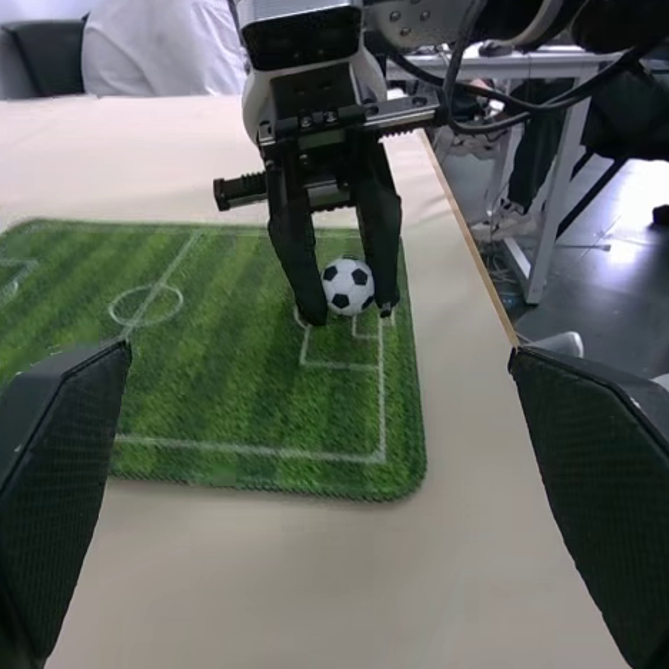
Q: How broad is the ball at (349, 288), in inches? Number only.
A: 0.8
